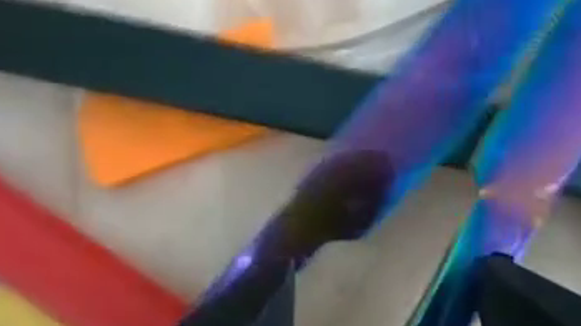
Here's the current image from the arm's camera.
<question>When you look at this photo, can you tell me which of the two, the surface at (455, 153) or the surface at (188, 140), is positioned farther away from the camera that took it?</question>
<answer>the surface at (188, 140)</answer>
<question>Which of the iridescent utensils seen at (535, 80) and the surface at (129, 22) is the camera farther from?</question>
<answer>the surface at (129, 22)</answer>
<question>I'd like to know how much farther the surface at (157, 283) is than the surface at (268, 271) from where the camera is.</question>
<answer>2.1 inches</answer>
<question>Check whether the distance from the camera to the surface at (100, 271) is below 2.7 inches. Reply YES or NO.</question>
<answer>NO</answer>
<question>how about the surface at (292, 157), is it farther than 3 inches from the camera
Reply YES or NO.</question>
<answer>YES</answer>
